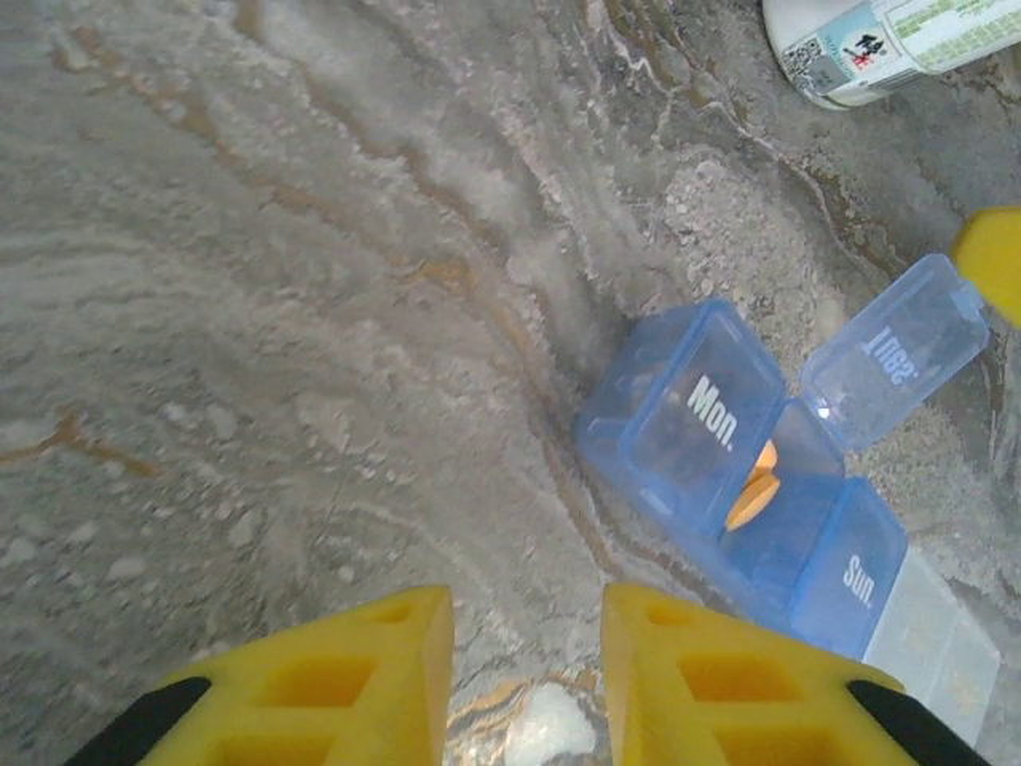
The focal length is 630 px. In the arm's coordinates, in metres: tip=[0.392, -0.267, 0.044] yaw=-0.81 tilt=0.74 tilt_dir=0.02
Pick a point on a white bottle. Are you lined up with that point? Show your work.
White bottle: at (846, 51)
Spot straight below the gripper: (457, 585)
Error right in the picture ≈ 0.091 m
Error up in the picture ≈ 0.118 m
Picture right, in the arm's axes = (cos(yaw), sin(yaw)) = (cos(-0.81), sin(-0.81)) = (0.689, -0.724)
Picture up, in the arm's axes = (-sin(yaw), cos(yaw)) = (0.724, 0.689)
Move = error right * picture right + error up * picture up = 0.091 * (0.689, -0.724) + 0.118 * (0.724, 0.689) = (0.148, 0.015) m
Target = tip + move = (0.392, -0.267) + (0.148, 0.015) = (0.540, -0.252) m
Length of the move = sqrt(0.148^2 + 0.015^2) = 0.149 m
Lined up (within 0.02 m)? 0.149 >= 0.02, so no
